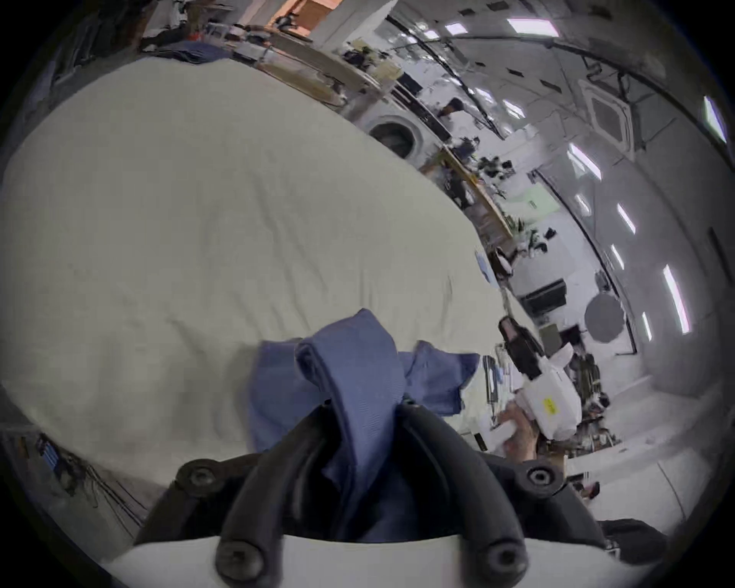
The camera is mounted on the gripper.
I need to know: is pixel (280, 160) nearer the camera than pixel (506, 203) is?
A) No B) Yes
B
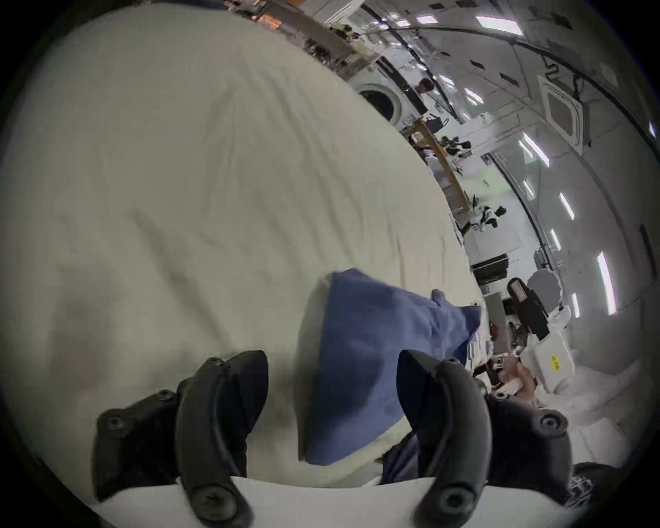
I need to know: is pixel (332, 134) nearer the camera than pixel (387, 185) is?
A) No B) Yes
B
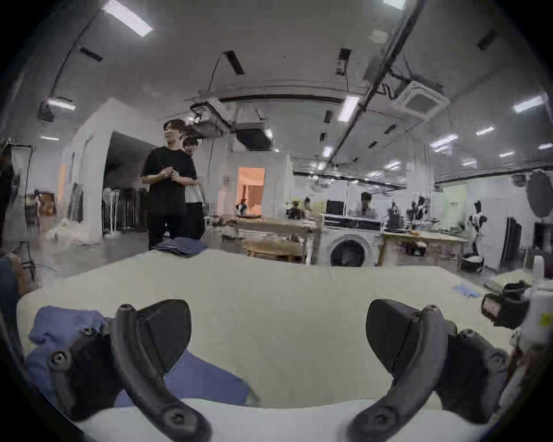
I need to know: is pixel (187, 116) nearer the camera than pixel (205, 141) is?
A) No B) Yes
B
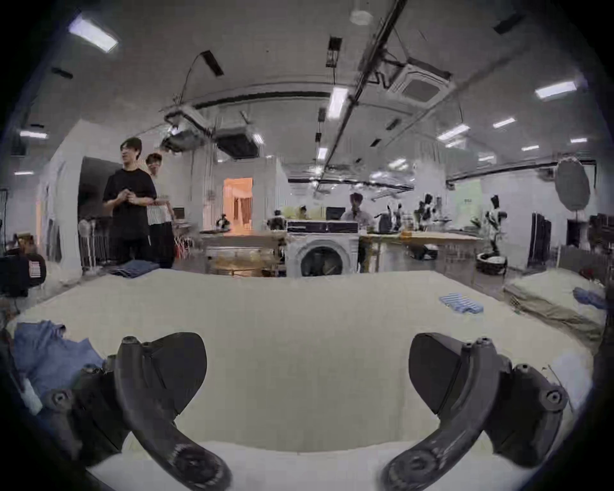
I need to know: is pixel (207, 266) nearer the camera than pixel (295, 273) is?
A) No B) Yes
A
